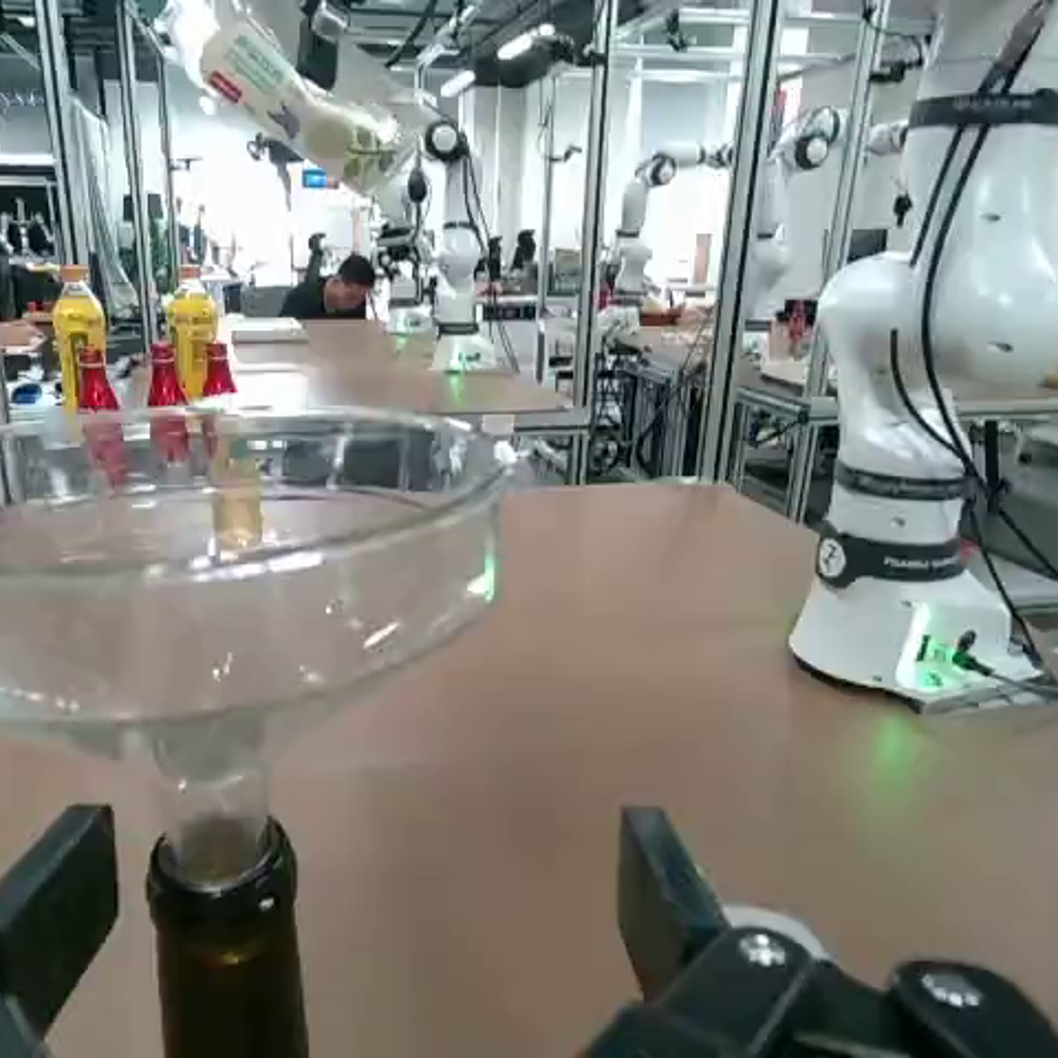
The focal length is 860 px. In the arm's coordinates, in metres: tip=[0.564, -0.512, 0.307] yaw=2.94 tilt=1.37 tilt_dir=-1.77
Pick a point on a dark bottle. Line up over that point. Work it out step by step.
Dark bottle: at (228, 946)
Spot straight below the gripper: below the picture
Gap right in the picture ≈ -0.028 m
Gap up in the picture ≈ -0.004 m
Picture right, in the arm's axes = (cos(yaw), sin(yaw)) = (cos(2.94), sin(2.94)) = (-0.980, 0.200)
Picture up, in the arm's axes = (-sin(yaw), cos(yaw)) = (-0.200, -0.980)
Move = gap right * picture right + gap up * picture up = -0.028 * (-0.980, 0.200) + (-0.004) * (-0.200, -0.980) = (0.028, -0.002) m
Target = tip + move = (0.564, -0.512) + (0.028, -0.002) = (0.592, -0.514) m
Length of the move = sqrt(0.028^2 + (-0.002)^2) = 0.028 m
Already lined up (within 0.02 m)? 0.028 >= 0.02, so no
